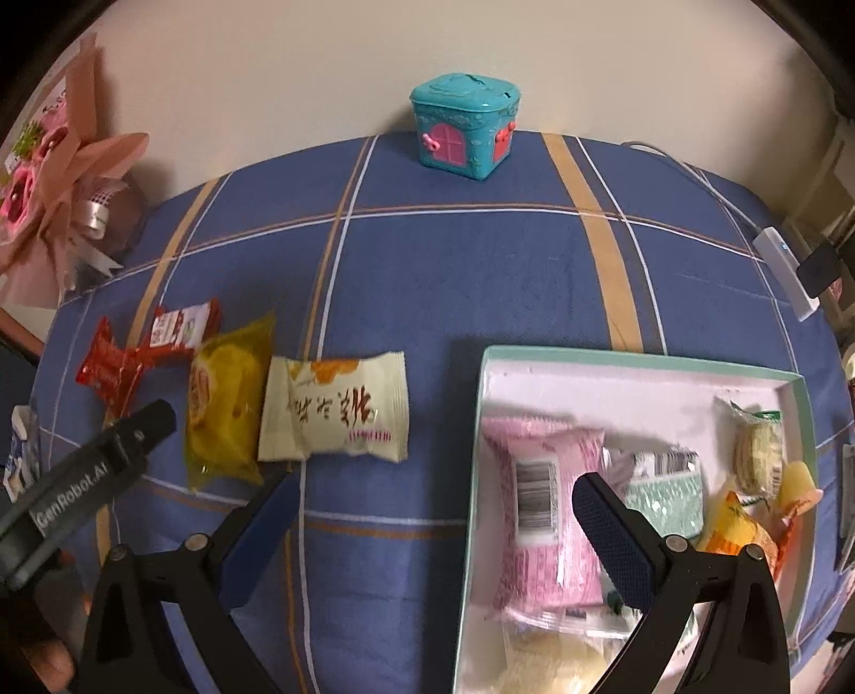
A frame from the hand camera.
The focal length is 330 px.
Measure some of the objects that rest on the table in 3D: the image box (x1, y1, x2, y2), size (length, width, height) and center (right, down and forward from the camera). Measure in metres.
yellow snack packet: [259, 352, 409, 462], [0.088, 0.063, 0.019], [-0.055, 0.034, 0.181] m

